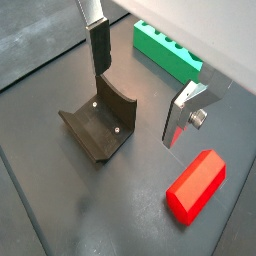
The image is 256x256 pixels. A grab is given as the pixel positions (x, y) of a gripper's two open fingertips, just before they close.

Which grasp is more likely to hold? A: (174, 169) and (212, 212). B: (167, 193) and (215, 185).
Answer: A

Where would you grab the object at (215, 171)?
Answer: [[178, 167], [211, 210]]

